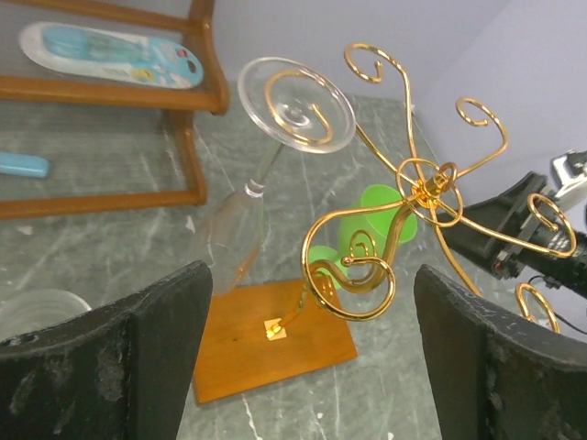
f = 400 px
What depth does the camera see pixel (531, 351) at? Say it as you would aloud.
seven centimetres
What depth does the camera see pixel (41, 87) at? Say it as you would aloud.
thirty-eight centimetres
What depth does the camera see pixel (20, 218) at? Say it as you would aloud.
forty-six centimetres
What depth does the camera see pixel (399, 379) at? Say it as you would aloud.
fifty-six centimetres
